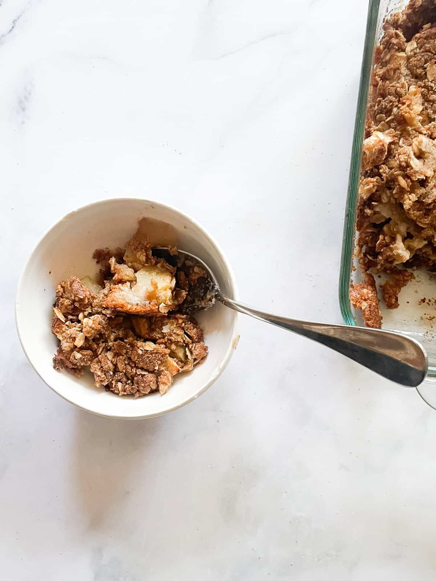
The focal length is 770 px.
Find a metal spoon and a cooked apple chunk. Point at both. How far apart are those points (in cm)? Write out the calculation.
Metal spoon: at (339, 338), depth ≈ 39.6 cm
Cooked apple chunk: at (144, 293), depth ≈ 43.9 cm
Difference across the image ≈ 10.8 cm
Depth difference = 43.9 − 39.6 = 4.3 cm
Distance = √(difference across the image² + depth difference²) = √(10.8² + 4.3²) = 11.6 cm
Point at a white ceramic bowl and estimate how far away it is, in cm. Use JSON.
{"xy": [80, 263], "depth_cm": 45.9}
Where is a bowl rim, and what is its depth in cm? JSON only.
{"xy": [231, 278], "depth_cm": 43.2}
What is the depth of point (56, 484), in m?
0.499
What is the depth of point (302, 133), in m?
0.499
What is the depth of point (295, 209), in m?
0.499
